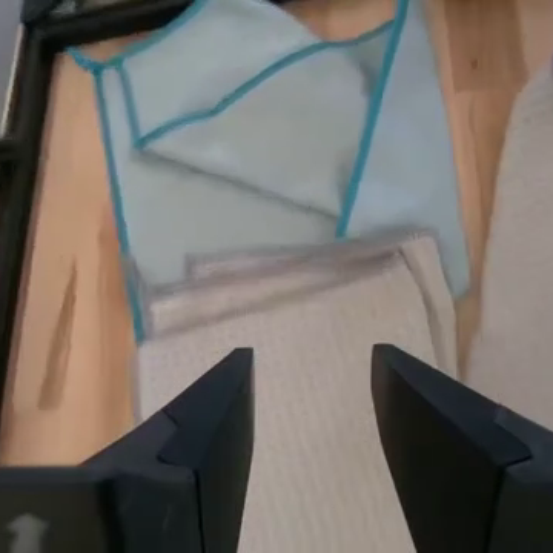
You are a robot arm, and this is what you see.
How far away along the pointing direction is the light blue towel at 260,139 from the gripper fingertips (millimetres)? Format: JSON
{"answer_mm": 259}

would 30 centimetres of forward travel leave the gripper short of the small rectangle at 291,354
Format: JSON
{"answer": false}

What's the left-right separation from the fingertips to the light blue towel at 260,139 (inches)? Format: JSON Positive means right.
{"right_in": -0.5}

